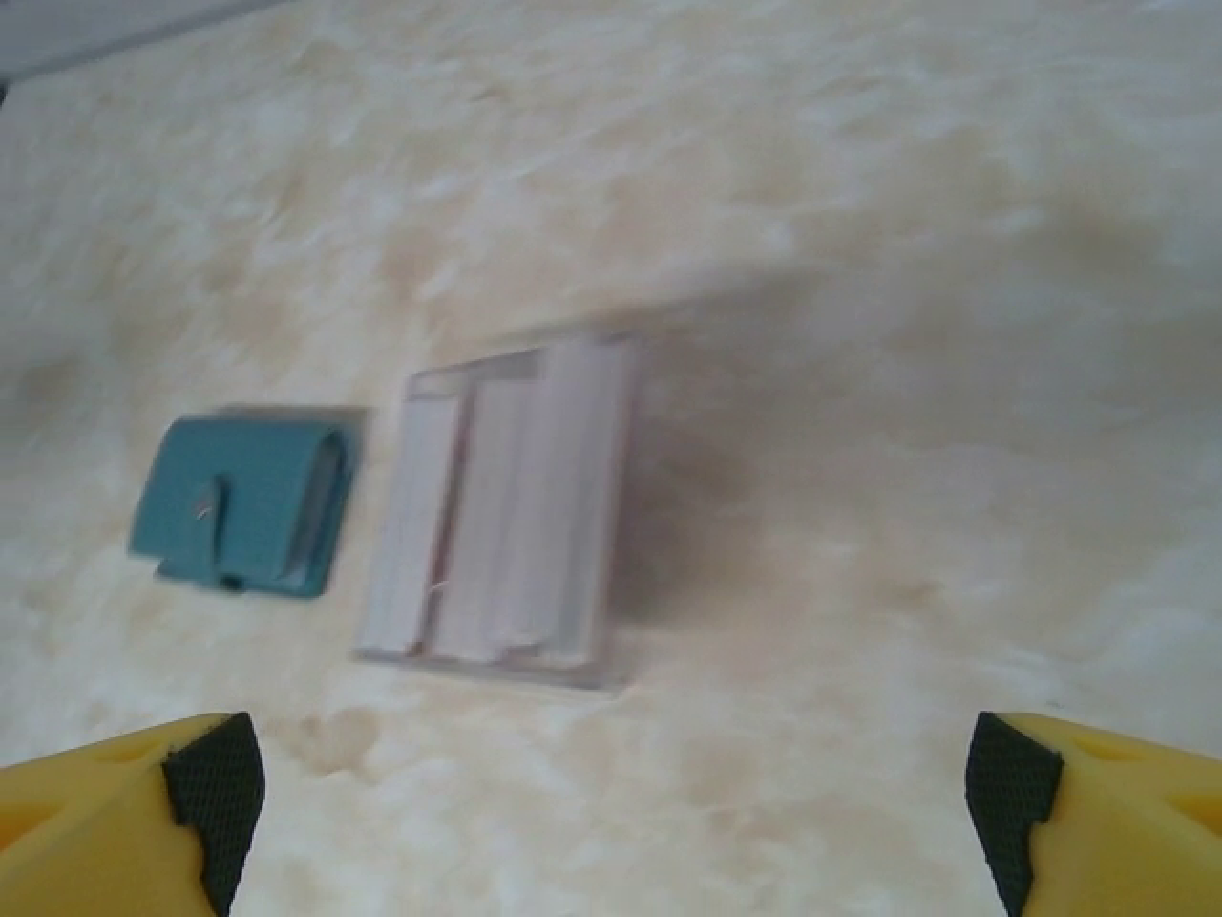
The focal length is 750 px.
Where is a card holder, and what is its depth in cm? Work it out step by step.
Pixel: (245, 507)
Endpoints: (221, 588), (265, 411)
Apparent size = √((265 - 221)² + (588 - 411)²) = 182 px
True size ≈ 8.0 cm
Depth = focal length · true size / apparent size = 750 · 8.0 / 182 = 33.0 cm
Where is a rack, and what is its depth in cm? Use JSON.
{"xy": [506, 516], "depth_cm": 20.7}
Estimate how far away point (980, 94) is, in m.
0.27
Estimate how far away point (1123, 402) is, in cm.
22.2
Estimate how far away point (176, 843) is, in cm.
7.7
